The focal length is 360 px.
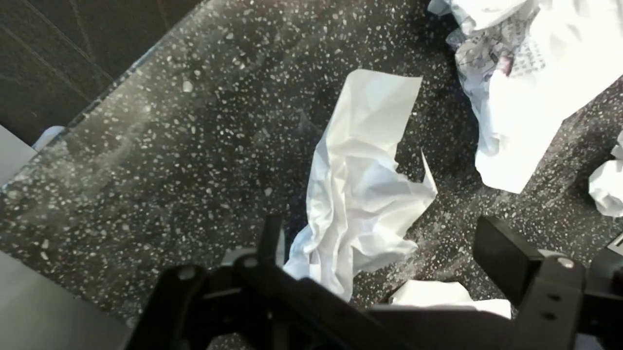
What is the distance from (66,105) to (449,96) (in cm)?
102.2

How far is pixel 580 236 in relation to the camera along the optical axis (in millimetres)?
290

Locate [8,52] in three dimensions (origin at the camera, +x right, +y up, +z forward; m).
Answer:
(-0.733, 0.302, 0.860)

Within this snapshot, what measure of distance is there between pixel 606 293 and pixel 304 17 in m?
0.172

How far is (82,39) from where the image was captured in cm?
88.7

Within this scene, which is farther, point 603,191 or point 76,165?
point 603,191

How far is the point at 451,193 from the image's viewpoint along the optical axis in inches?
9.68

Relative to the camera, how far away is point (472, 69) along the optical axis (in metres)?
0.203

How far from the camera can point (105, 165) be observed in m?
0.183

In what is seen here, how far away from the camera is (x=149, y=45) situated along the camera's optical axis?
0.931 m

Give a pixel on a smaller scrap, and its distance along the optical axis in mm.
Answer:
(428,294), 254 mm

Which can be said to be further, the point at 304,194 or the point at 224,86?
the point at 304,194

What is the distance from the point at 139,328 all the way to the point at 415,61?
0.631 feet

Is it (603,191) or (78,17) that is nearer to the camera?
(603,191)

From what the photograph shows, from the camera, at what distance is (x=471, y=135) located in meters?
0.235

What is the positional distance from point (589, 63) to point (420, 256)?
15.7cm

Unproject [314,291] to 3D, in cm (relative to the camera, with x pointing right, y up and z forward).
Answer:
(0.0, -3.0, 9.2)

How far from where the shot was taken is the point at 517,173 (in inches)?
7.86
